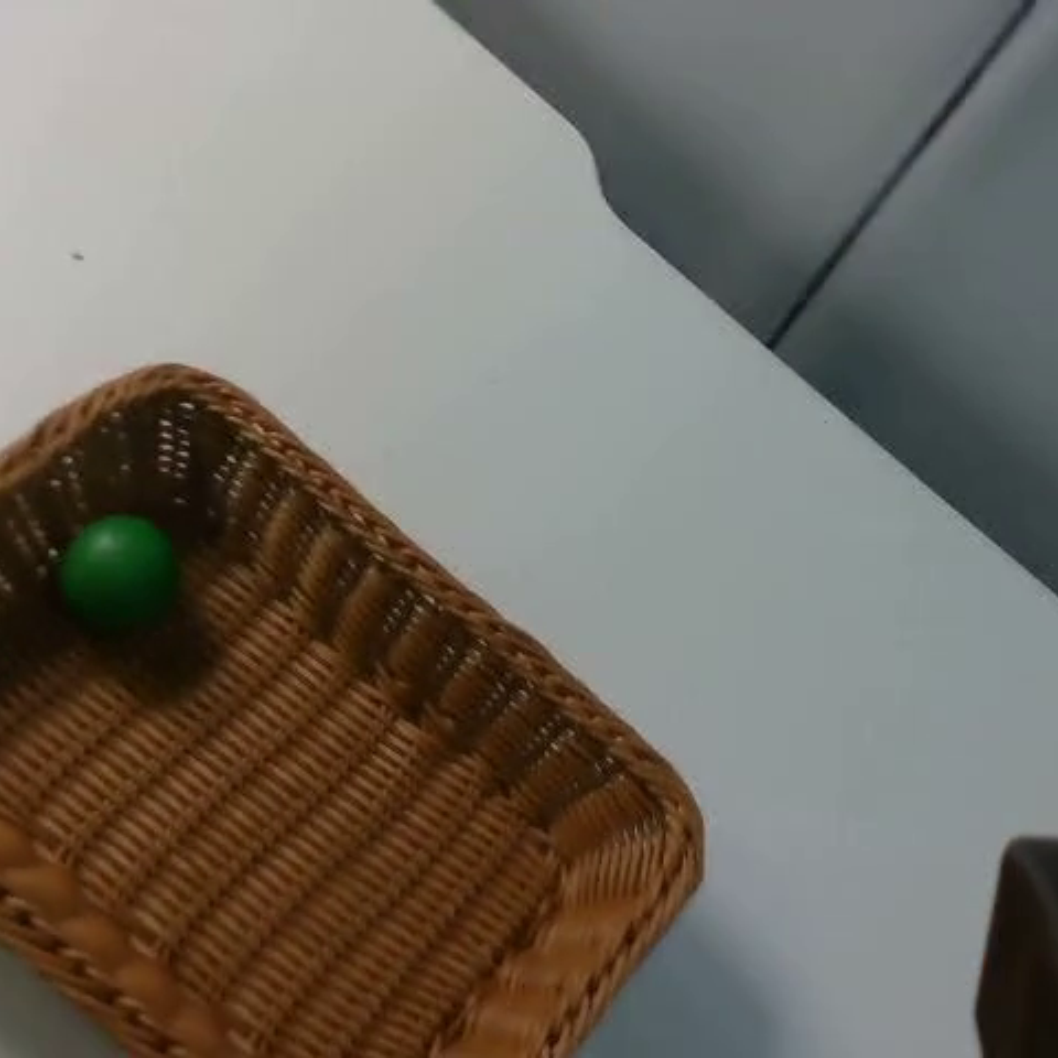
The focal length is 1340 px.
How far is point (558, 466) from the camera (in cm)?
64.3
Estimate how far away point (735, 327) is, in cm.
72.0
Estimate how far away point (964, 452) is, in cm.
75.9
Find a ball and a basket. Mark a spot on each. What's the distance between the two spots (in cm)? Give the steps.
Ball: pixel (120, 569), depth ≈ 50.4 cm
Basket: pixel (446, 607), depth ≈ 51.8 cm
Offset in the image plane ≈ 12.1 cm
Depth offset = 51.8 − 50.4 = 1.4 cm
Total distance = √(offset in the image plane² + depth offset²) = √(12.1² + 1.4²) = 12.2 cm
